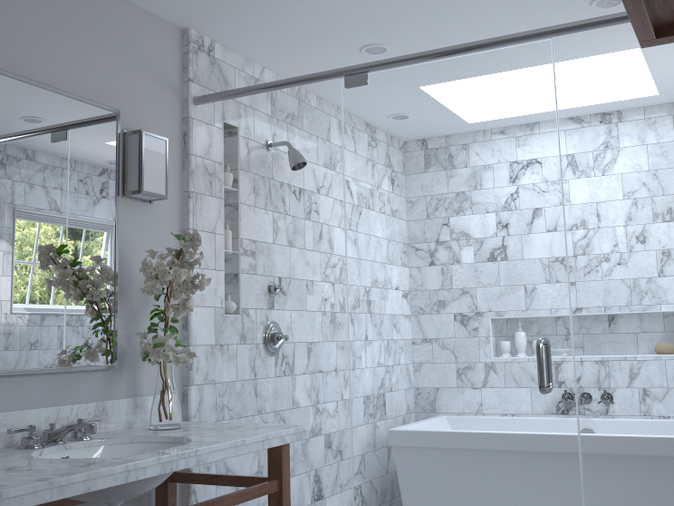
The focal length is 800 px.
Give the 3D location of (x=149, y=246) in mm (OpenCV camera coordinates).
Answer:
(-747, -28, 3215)

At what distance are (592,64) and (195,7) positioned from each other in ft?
17.6

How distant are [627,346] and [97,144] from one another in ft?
16.1

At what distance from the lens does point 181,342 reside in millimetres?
3069

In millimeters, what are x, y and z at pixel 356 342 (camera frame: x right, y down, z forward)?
(160, 731, 6622)

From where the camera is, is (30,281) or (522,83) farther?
(522,83)

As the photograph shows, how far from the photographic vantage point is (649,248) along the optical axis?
22.1 ft

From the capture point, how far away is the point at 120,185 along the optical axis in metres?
3.09

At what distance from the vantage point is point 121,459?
7.22ft

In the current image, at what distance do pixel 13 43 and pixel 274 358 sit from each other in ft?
12.7

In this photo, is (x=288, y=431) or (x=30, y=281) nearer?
(x=30, y=281)

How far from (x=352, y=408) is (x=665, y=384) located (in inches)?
95.0

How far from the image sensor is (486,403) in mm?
6586

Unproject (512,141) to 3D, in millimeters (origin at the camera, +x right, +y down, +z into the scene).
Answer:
(1692, -1080, 7704)

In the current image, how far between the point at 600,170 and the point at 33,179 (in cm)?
570

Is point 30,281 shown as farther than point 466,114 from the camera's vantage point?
No

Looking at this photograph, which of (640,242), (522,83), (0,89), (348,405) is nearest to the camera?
(0,89)

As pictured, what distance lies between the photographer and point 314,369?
6261 mm

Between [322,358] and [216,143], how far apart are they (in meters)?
2.25

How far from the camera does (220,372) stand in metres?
6.06

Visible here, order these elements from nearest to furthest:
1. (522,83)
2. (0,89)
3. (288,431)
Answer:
(0,89)
(288,431)
(522,83)

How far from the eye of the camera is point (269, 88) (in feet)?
10.8

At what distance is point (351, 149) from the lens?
7.70 meters
